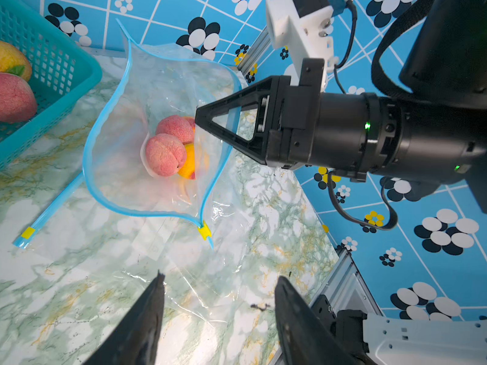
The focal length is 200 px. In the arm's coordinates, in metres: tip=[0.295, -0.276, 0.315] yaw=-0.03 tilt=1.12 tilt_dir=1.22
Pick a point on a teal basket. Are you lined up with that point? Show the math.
Teal basket: at (66, 72)
Where the gripper would land if lowered straight down: (109, 301)
Error right in the image ≈ -0.158 m
Error up in the image ≈ 0.310 m
Image right, in the arm's axes = (cos(yaw), sin(yaw)) = (cos(-0.03), sin(-0.03)) = (1.000, -0.030)
Image up, in the arm's axes = (-sin(yaw), cos(yaw)) = (0.030, 1.000)
Move = error right * image right + error up * image up = -0.158 * (1.000, -0.030) + 0.310 * (0.030, 1.000) = (-0.149, 0.315) m
Target = tip + move = (0.295, -0.276) + (-0.149, 0.315) = (0.146, 0.039) m
Length of the move = sqrt((-0.149)^2 + 0.315^2) = 0.348 m
Lined up (within 0.02 m)? 0.348 >= 0.02, so no
